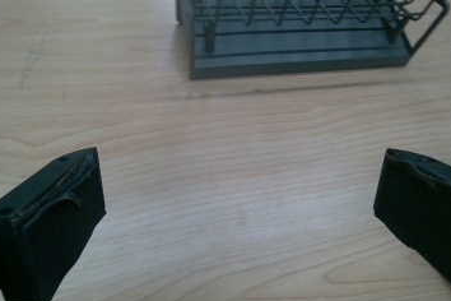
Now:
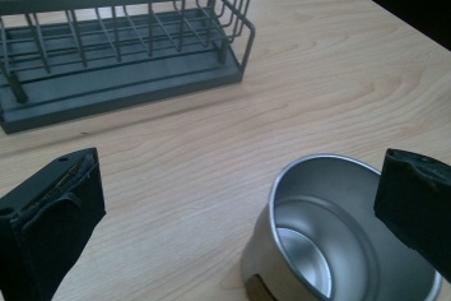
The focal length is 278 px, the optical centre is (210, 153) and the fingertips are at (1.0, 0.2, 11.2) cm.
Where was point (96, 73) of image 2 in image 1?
[264, 36]
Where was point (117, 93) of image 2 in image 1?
[286, 58]
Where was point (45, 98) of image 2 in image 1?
[227, 52]
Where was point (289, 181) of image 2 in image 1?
out of view
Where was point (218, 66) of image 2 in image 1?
[386, 46]
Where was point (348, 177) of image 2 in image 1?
out of view
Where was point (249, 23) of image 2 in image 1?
[442, 0]
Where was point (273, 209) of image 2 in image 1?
out of view
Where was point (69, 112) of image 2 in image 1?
[243, 69]
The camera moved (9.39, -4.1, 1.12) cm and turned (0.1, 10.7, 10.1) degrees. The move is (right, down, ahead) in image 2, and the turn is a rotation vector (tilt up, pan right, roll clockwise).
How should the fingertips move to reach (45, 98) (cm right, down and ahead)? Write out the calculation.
Same point in image 1: (227, 52)
Lens distortion: small
Corrected for the turn = (227, 52) rotated by (-0.1, -10.7, -10.1) degrees = (157, 55)
Shift in x = 157 - 45 = 112 px
Pixels from centre = 157 - 210 = -53 px
Depth = (focal length * move right - pixels from centre * move ahead) / shift = (278 * 9.39 - (-53) * 1.12) / 112 = (2610.42 - (-59.36)) / 112 = 2669.78 / 112 = 23.8 cm
Right of the camera ~ -14.3 cm
Down from the camera ~ -4.7 cm
From the fingertips = (right, down, depth) - fingertips = (-14.3, -4.7, 23.8) - (1.0, 0.2, 11.2) = (-15.3, -4.9, 12.6) cm
Between the fingers? no
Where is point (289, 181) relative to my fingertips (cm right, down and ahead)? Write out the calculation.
Same point in image 1: out of view, so can't triangulate
Depth by eye ~ 15.3 cm
Right of the camera = (x - centre x) * depth / focal length = (289 - 210) * 15.3 / 278 = 4.3 cm
Down from the camera = (y - centre y) * depth / focal length = (181 - 153) * 15.3 / 278 = 1.5 cm
From the fingertips = (right, down, depth) - fingertips = (4.3, 1.5, 15.3) - (1.0, 0.2, 11.2) = (3.3, 1.3, 4.1) cm
Between the fingers? no
